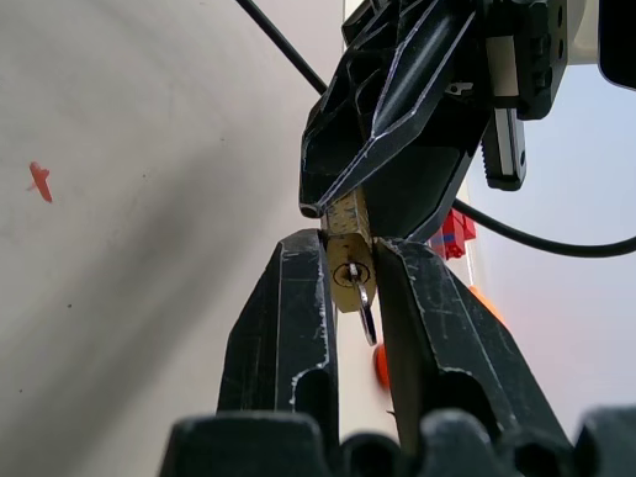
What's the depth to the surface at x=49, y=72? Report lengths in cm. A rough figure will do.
~17 cm

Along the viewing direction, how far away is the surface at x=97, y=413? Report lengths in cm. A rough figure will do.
~16 cm

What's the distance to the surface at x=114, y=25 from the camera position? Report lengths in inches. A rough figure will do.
~8 in

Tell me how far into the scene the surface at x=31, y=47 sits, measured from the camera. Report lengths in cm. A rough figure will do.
~16 cm

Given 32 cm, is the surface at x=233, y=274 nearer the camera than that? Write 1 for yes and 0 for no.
1

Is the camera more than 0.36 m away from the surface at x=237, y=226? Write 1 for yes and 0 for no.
0

